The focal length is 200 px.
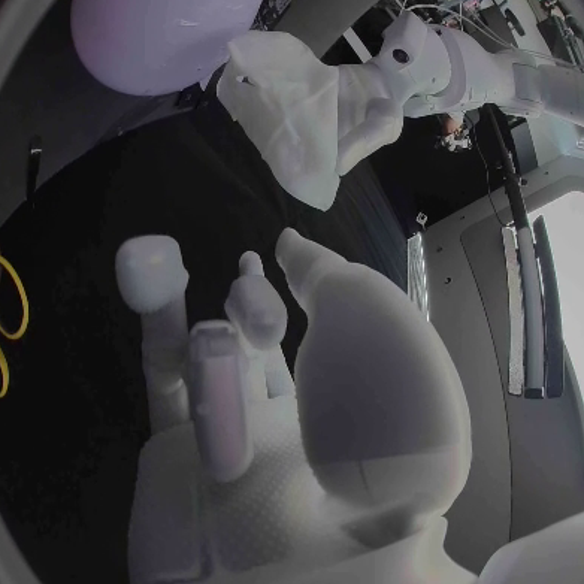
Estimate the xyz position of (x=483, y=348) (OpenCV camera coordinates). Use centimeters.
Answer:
(138.1, 31.8, 102.0)

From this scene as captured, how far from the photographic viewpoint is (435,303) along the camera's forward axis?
1.56m

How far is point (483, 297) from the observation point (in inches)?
47.37

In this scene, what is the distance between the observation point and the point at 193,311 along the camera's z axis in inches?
20.13

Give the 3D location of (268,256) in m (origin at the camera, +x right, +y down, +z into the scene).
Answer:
(-0.088, -0.107, 0.740)

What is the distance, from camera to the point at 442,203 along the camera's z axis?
2.10 meters

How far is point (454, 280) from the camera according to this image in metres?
1.53

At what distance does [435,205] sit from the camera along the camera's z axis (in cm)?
214.5

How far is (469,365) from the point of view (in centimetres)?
104.5

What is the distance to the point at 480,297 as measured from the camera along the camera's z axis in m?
1.23

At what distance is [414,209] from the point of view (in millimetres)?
2284
